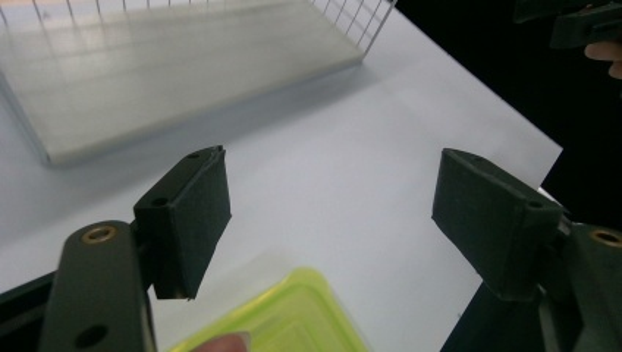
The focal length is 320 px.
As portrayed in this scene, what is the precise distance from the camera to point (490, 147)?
1.523 feet

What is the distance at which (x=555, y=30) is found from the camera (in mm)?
239

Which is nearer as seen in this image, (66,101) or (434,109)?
(66,101)

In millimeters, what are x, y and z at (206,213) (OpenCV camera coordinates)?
(-29, 10, 89)

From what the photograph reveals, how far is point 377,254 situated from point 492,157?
26.6 cm

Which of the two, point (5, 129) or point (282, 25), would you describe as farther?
point (282, 25)

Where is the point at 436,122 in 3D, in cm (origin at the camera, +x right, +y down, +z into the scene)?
(17.8, -7.7, 45.2)

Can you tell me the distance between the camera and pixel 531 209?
0.070m

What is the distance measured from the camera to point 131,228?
0.236 ft

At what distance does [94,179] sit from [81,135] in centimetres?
3.7

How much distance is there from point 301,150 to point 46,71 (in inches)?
9.21

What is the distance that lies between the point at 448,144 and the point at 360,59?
6.77 inches

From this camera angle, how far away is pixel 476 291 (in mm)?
315

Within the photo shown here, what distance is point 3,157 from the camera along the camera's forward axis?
0.763 feet

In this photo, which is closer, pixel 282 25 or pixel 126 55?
pixel 126 55

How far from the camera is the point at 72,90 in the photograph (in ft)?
0.875

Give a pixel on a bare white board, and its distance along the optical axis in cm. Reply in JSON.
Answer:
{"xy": [167, 66], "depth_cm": 31.6}

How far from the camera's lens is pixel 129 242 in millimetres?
67
